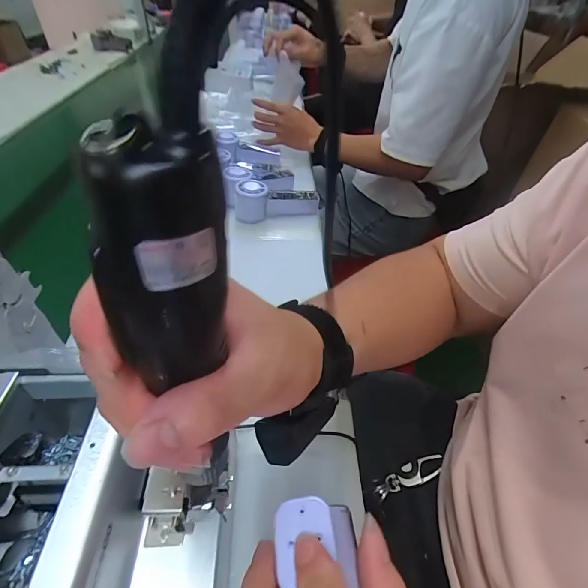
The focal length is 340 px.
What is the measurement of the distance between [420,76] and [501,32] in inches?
4.76

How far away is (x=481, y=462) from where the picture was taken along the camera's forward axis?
27.8 centimetres

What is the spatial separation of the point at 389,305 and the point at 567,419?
151mm

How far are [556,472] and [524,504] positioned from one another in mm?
33

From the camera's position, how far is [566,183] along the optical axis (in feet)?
0.76

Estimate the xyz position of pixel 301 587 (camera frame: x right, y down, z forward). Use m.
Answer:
(0.003, 0.121, 0.141)

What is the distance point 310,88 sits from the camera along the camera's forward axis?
97.5cm

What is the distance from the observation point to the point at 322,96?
1.01 m

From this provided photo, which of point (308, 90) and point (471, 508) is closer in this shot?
point (471, 508)

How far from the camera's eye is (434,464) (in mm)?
377

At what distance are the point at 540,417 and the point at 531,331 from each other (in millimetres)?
59

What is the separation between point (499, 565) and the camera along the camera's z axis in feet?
0.78

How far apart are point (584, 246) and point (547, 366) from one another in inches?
3.24

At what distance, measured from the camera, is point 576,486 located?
213 millimetres

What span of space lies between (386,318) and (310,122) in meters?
0.59

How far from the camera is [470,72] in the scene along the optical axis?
523 mm

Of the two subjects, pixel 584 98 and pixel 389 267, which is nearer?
pixel 389 267

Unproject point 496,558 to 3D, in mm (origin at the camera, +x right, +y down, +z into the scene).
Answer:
(143, 186, 240)

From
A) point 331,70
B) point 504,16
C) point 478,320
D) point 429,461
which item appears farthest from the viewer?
point 331,70

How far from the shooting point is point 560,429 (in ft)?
0.73

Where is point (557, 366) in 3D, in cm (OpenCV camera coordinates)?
(17.4, 4.8, 22.5)

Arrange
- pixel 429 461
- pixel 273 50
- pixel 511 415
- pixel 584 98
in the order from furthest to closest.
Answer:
1. pixel 584 98
2. pixel 273 50
3. pixel 429 461
4. pixel 511 415

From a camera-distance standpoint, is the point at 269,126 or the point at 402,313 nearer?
the point at 402,313
